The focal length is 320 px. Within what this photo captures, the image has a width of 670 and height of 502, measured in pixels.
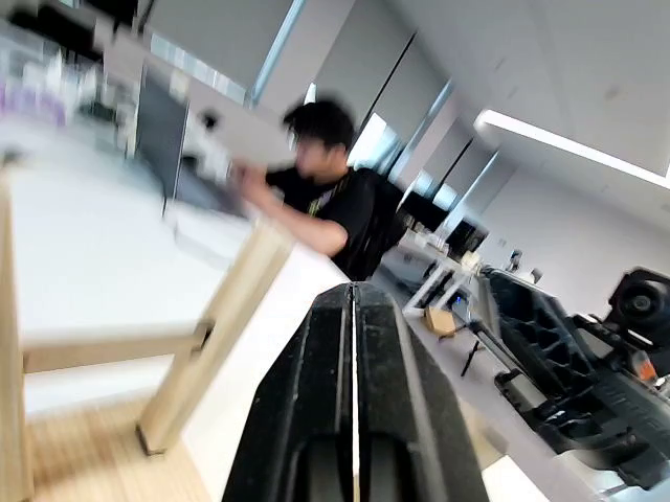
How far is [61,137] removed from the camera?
70.4 centimetres

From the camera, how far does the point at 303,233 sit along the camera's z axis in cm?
97.8

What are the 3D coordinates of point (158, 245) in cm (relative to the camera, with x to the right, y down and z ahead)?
(-33.4, -4.7, 56.6)

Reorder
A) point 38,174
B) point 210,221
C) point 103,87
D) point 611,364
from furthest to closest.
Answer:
point 103,87
point 210,221
point 38,174
point 611,364

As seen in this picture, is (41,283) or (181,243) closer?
(41,283)

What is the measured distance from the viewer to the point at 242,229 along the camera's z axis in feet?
2.771

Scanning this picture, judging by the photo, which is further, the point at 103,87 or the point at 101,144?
the point at 103,87

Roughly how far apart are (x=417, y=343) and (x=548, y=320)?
14.1cm

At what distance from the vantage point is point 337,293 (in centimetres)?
8.2

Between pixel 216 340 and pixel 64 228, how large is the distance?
40.8 centimetres

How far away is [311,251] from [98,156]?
1.857 feet

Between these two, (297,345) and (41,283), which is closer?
(297,345)

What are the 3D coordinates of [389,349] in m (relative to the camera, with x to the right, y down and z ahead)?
(0.009, 0.016, 0.064)

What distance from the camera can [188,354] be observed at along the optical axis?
235mm

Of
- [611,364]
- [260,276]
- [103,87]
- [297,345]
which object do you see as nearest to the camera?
[297,345]

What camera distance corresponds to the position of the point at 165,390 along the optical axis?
0.260 metres

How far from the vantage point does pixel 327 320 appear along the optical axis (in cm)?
7.1

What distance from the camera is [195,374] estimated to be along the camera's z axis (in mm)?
246

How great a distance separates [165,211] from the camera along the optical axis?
686 millimetres

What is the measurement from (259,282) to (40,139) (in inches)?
29.91

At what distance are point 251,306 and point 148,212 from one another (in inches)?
21.46

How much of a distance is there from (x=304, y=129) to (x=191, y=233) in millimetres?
534

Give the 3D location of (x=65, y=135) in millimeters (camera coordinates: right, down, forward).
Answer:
(-643, -312, 723)
